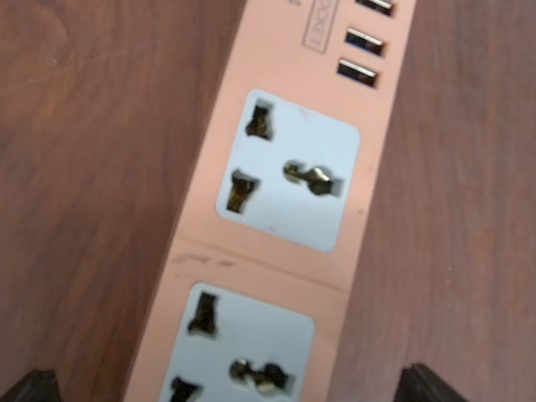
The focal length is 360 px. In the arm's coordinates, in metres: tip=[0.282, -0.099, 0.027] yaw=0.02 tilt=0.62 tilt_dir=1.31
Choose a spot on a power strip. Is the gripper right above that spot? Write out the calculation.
Power strip: pixel (286, 187)
Spot straight below the gripper: (232, 375)
Error right in the picture: about 0.013 m
Error up in the picture: about 0.046 m
Picture right, in the arm's axes = (cos(yaw), sin(yaw)) = (cos(0.02), sin(0.02)) = (1.000, 0.020)
Picture up, in the arm's axes = (-sin(yaw), cos(yaw)) = (-0.020, 1.000)
Move = error right * picture right + error up * picture up = 0.013 * (1.000, 0.020) + 0.046 * (-0.020, 1.000) = (0.012, 0.046) m
Target = tip + move = (0.282, -0.099) + (0.012, 0.046) = (0.294, -0.053) m
Length of the move = sqrt(0.012^2 + 0.046^2) = 0.048 m
Lined up (within 0.02 m)? 0.048 >= 0.02, so no
